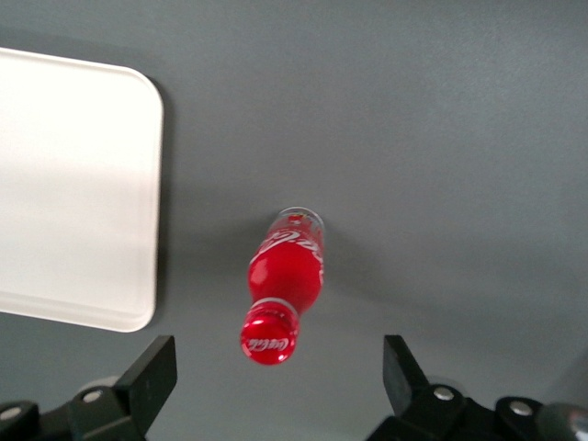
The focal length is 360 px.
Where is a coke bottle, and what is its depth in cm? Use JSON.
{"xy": [287, 270], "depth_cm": 21.5}
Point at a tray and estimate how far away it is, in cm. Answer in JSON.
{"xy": [80, 121], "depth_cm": 33.2}
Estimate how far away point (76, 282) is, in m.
0.377
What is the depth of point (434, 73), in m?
0.306
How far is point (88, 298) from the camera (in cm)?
38.1
